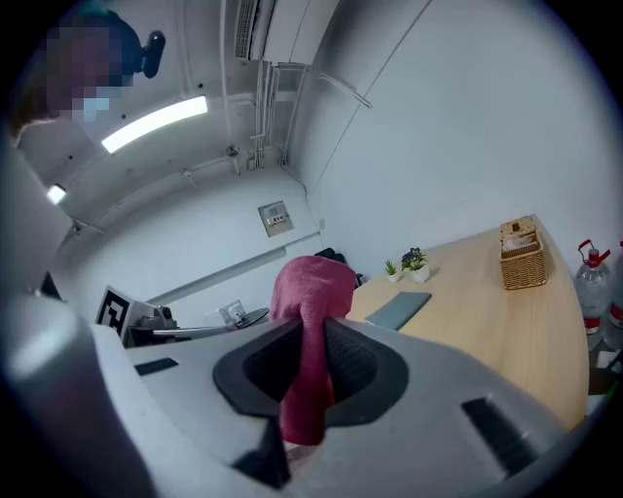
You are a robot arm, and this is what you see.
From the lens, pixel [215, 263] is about 2.0m away.
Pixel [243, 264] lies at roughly 2.2m from the camera.
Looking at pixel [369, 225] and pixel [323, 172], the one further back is pixel [323, 172].
